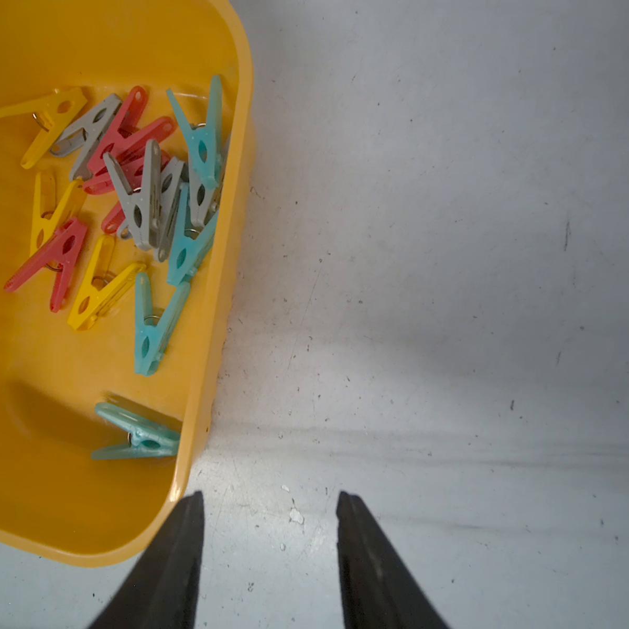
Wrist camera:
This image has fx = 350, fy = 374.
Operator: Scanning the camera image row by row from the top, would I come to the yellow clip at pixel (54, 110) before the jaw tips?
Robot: Yes.
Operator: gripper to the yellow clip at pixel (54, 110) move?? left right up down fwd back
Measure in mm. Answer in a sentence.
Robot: Your fingertips get to the yellow clip at pixel (54, 110) if you move the hand 134 mm to the left, 96 mm up and 178 mm forward.
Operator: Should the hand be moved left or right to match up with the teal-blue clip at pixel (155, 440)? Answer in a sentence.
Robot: Horizontally, the teal-blue clip at pixel (155, 440) is offset from the gripper to the left.
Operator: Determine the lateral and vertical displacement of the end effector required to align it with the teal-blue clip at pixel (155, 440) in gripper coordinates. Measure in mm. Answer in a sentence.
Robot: To center the teal-blue clip at pixel (155, 440) on the tool axis, the gripper moves 68 mm to the left and 62 mm down.
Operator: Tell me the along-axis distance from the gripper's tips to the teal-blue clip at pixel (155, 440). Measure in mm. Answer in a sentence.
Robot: Measured along the approach axis, the fingertips are short of the teal-blue clip at pixel (155, 440) by 87 mm.
